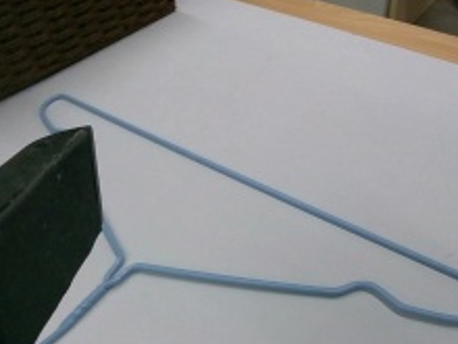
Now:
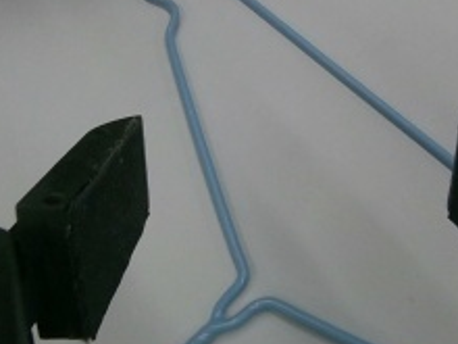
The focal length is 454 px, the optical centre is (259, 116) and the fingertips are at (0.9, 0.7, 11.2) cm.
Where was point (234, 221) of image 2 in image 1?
[114, 233]
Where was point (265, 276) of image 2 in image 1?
[135, 254]
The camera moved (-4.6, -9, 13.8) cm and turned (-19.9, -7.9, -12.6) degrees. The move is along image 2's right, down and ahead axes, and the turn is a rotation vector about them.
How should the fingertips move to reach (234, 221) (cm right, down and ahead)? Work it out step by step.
Match in image 1: (114, 233)
Lens distortion: small
Corrected for the turn = (114, 233) rotated by (19.9, 7.9, 12.6) degrees = (179, 47)
Parallax in y = 47 − 221 = -174 px
Pixels from centre = 47 − 116 = -69 px
Depth = (focal length × move down − pixels from centre × move ahead) / parallax = (454 × (-9) − (-69) × 13.8) / (-174) = (-4086 − (-952.2)) / (-174) = -3133.8 / (-174) = 18.0 cm
Right of the camera = (x − centre x) × depth / focal length = (234 − 259) × 18.0 / 454 = -1.0 cm
Down from the camera = (y − centre y) × depth / focal length = (221 − 116) × 18.0 / 454 = 4.2 cm
Offset = (right, down, depth) − fingertips = (-1.0, 4.2, 18.0) − (0.9, 0.7, 11.2) = (-1.9, 3.5, 6.8) cm
If I closed now, would that point be between the fingertips? no
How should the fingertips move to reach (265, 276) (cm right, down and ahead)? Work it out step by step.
Match in image 1: (135, 254)
Lens distortion: small
Corrected for the turn = (135, 254) rotated by (19.9, 7.9, 12.6) degrees = (195, 70)
Parallax in y = 70 − 276 = -206 px
Pixels from centre = 70 − 116 = -46 px
Depth = (focal length × move down − pixels from centre × move ahead) / parallax = (454 × (-9) − (-46) × 13.8) / (-206) = (-4086 − (-634.8)) / (-206) = -3451.2 / (-206) = 16.8 cm
Right of the camera = (x − centre x) × depth / focal length = (265 − 259) × 16.8 / 454 = 0.2 cm
Down from the camera = (y − centre y) × depth / focal length = (276 − 116) × 16.8 / 454 = 5.9 cm
Offset = (right, down, depth) − fingertips = (0.2, 5.9, 16.8) − (0.9, 0.7, 11.2) = (-0.7, 5.2, 5.6) cm
If I closed now, would that point be between the fingertips? no
